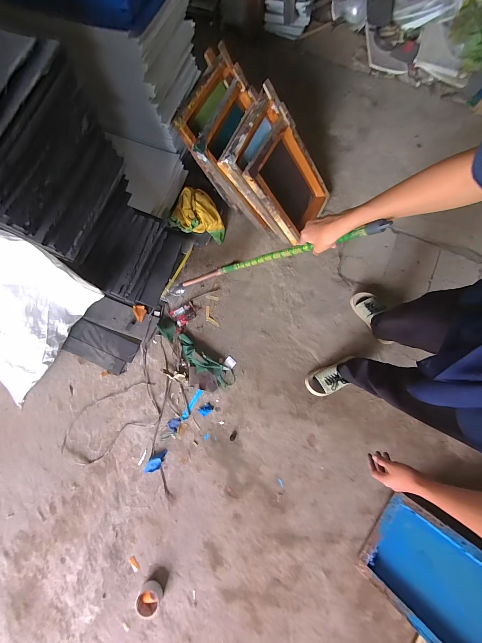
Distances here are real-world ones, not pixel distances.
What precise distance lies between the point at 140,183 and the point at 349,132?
1103 millimetres

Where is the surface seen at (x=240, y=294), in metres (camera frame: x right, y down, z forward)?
(-0.003, -0.123, 1.228)

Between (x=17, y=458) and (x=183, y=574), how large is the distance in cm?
79.5

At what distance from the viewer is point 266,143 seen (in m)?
1.04

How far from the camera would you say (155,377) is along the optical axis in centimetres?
114.1

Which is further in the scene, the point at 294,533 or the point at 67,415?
the point at 67,415

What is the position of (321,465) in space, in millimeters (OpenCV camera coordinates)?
(320, 571, 1072)

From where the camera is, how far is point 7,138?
1.434 feet

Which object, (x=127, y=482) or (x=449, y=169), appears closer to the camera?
(x=449, y=169)

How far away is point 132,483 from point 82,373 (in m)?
0.49

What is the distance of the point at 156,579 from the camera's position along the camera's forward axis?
0.98m

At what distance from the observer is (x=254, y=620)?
96.0 centimetres

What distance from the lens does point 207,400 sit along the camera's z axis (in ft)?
3.66

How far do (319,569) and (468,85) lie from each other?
245.2cm

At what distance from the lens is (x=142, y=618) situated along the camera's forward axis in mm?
935

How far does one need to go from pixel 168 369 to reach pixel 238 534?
0.67 metres

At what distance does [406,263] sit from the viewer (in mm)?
1270

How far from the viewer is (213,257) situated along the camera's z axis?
1291mm

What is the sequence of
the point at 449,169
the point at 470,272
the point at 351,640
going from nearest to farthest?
the point at 449,169
the point at 351,640
the point at 470,272

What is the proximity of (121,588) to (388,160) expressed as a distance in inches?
87.81

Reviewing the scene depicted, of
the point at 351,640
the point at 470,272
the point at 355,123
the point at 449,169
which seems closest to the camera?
the point at 449,169

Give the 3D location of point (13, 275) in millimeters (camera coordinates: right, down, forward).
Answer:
(-658, -134, 783)

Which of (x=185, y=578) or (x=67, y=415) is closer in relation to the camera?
(x=185, y=578)
